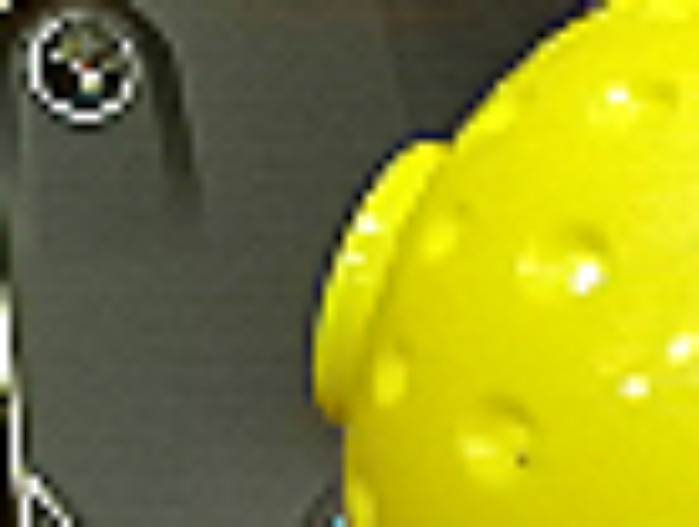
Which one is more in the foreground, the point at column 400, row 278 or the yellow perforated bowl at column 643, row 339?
the yellow perforated bowl at column 643, row 339

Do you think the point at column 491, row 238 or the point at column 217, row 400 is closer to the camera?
the point at column 491, row 238

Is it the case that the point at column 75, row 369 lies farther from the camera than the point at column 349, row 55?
no

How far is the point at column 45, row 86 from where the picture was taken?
44.6 centimetres

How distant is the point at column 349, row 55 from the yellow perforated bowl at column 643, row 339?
46.1 centimetres

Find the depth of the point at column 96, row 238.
44.9 centimetres

